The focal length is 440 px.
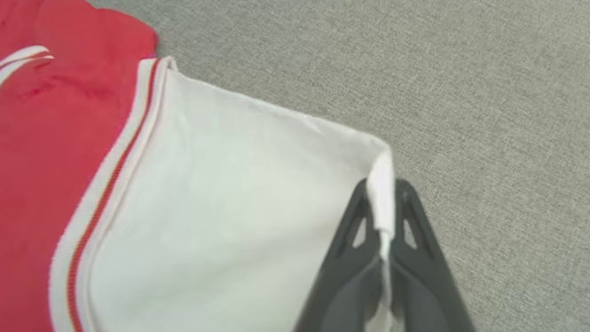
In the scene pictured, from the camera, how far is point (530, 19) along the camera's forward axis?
0.831 ft

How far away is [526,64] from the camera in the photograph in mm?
237

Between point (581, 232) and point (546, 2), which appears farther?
point (546, 2)

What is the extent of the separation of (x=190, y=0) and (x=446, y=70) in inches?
6.29

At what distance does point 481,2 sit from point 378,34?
0.250 ft

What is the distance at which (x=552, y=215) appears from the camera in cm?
19.6

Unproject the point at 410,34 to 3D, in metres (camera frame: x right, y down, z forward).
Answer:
(0.068, -0.079, 0.251)

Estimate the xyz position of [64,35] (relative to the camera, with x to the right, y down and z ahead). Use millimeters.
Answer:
(-119, -69, 245)

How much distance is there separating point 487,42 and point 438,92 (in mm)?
52

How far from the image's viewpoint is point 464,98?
229mm

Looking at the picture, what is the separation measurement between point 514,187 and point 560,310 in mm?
60

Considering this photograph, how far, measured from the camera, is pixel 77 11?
26.0cm

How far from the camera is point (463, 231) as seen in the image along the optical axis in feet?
0.647

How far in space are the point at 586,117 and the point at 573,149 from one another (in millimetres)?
24

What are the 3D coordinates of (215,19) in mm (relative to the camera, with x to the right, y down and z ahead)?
(-47, -87, 266)

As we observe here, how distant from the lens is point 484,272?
189mm

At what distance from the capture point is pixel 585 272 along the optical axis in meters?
0.184

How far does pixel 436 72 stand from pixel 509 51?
50 mm

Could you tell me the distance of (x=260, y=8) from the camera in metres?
0.267
